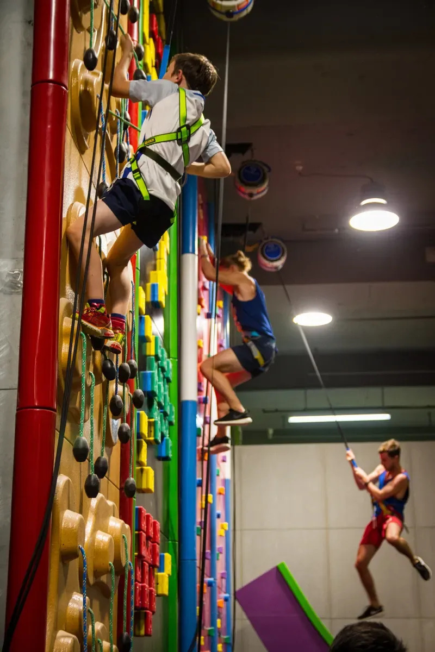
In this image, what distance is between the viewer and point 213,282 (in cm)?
698

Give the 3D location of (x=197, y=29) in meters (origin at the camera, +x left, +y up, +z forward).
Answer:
(0.13, 1.92, 5.65)

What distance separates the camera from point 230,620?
9.09m

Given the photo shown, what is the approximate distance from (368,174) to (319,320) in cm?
226

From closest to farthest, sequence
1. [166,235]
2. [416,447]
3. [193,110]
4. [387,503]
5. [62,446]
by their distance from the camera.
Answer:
[62,446]
[193,110]
[166,235]
[387,503]
[416,447]

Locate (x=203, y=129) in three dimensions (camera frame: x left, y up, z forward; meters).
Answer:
(0.05, 0.67, 2.98)

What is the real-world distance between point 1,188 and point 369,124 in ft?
16.0

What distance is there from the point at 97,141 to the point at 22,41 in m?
0.43

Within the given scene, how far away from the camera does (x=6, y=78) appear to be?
2494 mm

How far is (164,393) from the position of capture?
473 centimetres

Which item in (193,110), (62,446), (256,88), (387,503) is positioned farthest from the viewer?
(387,503)

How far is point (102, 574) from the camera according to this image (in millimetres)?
2779

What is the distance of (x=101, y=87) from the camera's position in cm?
265

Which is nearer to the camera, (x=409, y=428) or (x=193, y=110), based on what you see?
(x=193, y=110)

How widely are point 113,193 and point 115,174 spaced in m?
0.69

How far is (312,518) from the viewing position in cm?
1130

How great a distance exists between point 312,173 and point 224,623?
169 inches

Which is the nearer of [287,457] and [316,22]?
[316,22]

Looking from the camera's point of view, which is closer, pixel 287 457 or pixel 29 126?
pixel 29 126

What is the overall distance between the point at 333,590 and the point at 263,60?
726cm

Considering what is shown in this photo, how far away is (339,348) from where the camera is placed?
39.2ft

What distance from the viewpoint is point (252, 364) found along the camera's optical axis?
580cm

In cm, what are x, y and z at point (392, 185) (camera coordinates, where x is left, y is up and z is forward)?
(-163, 132, 816)
